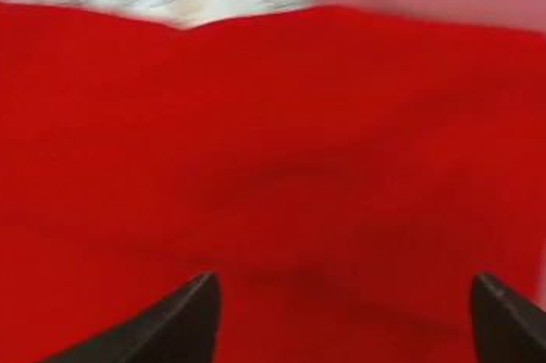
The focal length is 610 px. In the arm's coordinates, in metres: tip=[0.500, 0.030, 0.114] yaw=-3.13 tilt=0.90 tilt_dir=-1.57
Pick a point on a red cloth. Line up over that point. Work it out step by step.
Red cloth: at (58, 161)
Going straight down, the gripper lands at: (343, 264)
Gap right in the picture ≈ -0.113 m
Gap up in the picture ≈ 0.038 m
Picture right, in the arm's axes = (cos(yaw), sin(yaw)) = (cos(-3.13), sin(-3.13)) = (-1.000, -0.012)
Picture up, in the arm's axes = (-sin(yaw), cos(yaw)) = (0.012, -1.000)
Move = gap right * picture right + gap up * picture up = -0.113 * (-1.000, -0.012) + 0.038 * (0.012, -1.000) = (0.113, -0.037) m
Target = tip + move = (0.500, 0.030) + (0.113, -0.037) = (0.613, -0.007) m
Length of the move = sqrt(0.113^2 + (-0.037)^2) = 0.119 m
Lined up before moving (within 0.02 m)? 0.119 >= 0.02, so no
